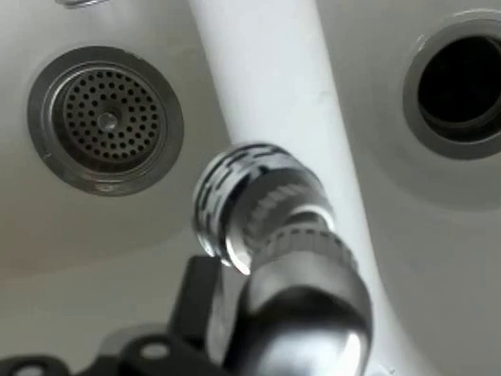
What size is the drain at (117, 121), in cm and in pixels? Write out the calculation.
True size: about 11.4 cm
Edges: (28, 121), (181, 121)
Apparent size = 181 - 28 = 153 px
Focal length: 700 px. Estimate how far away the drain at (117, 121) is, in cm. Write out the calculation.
Distance from the camera = focal length * true size / apparent size = 700 * 11.4 / 153 = 52.2 cm
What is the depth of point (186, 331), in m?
0.126
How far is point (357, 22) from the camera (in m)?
0.542
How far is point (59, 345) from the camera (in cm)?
49.2
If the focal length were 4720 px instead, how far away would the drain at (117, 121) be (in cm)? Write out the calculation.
Distance from the camera = focal length * true size / apparent size = 4720 * 11.4 / 153 = 351.7 cm
